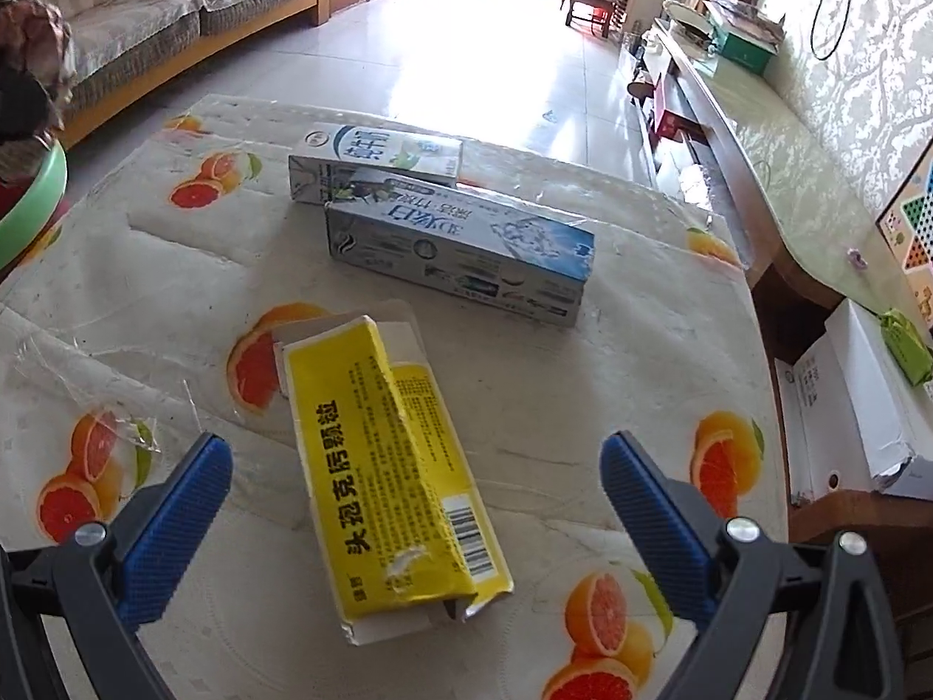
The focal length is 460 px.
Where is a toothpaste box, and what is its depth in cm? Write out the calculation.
Location: (331, 152)
Edge pixels: (288, 163), (460, 163)
Size in the image = 460 - 288 = 172 px
Real size ≈ 10.9 cm
Distance = focal length * real size / size in the image = 460 * 10.9 / 172 = 29.2 cm
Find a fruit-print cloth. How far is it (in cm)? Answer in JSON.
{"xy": [126, 319], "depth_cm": 22.1}
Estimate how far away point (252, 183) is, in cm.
30.7
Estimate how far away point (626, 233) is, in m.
0.31
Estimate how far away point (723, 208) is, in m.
0.67
